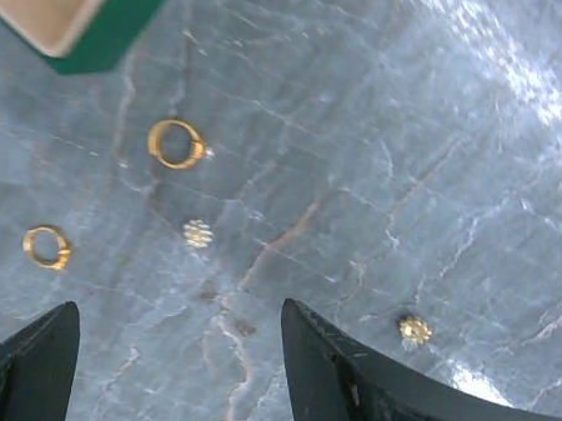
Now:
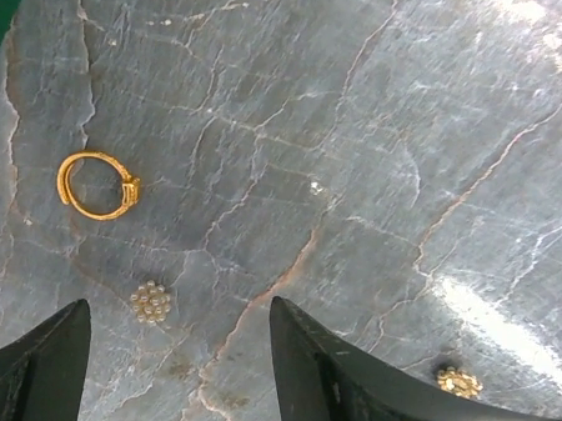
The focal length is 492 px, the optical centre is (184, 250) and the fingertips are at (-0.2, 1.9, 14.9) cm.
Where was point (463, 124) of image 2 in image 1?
[422, 130]
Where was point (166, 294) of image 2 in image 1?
[208, 231]
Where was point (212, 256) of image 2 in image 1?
[245, 206]
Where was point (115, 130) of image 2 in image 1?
[194, 108]
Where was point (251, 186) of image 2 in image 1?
[277, 157]
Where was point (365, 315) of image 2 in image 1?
[348, 266]
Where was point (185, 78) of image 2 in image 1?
[244, 79]
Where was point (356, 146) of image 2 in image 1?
[350, 137]
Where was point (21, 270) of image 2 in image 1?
[110, 201]
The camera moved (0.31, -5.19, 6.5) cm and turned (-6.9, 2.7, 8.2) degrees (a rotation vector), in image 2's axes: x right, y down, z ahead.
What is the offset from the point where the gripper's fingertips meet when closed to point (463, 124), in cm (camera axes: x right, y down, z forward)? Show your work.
Match in image 1: (422, 130)
Lens distortion: small
Corrected for the turn = (422, 130) rotated by (6.9, -2.7, -8.2) degrees = (379, 36)
Disparity in y = 36 − 124 = -88 px
Pixels from centre = 36 − 250 = -214 px
Depth = (focal length × move down − pixels from centre × move ahead) / disparity = (492 × (-5.19) − (-214) × 6.5) / (-88) = (-2553.48 − (-1391)) / (-88) = -1162.48 / (-88) = 13.2 cm
Right of the camera = (x − centre x) × depth / focal length = (463 − 184) × 13.2 / 492 = 7.5 cm
Down from the camera = (y − centre y) × depth / focal length = (124 − 250) × 13.2 / 492 = -3.4 cm
Offset = (right, down, depth) − fingertips = (7.5, -3.4, 13.2) − (-0.2, 1.9, 14.9) = (7.7, -5.3, -1.7) cm
If I closed now, would that point be between the fingertips? no
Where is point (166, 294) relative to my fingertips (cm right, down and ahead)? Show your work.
Match in image 1: (208, 231)
Lens distortion: small
Corrected for the turn = (208, 231) rotated by (6.9, -2.7, -8.2) degrees = (178, 170)
Disparity in y = 170 − 294 = -124 px
Pixels from centre = 170 − 250 = -80 px
Depth = (focal length × move down − pixels from centre × move ahead) / disparity = (492 × (-5.19) − (-80) × 6.5) / (-124) = (-2553.48 − (-520)) / (-124) = -2033.48 / (-124) = 16.4 cm
Right of the camera = (x − centre x) × depth / focal length = (166 − 184) × 16.4 / 492 = -0.6 cm
Down from the camera = (y − centre y) × depth / focal length = (294 − 250) × 16.4 / 492 = 1.5 cm
Offset = (right, down, depth) − fingertips = (-0.6, 1.5, 16.4) − (-0.2, 1.9, 14.9) = (-0.4, -0.4, 1.5) cm
If I closed now, would that point be between the fingertips? maybe
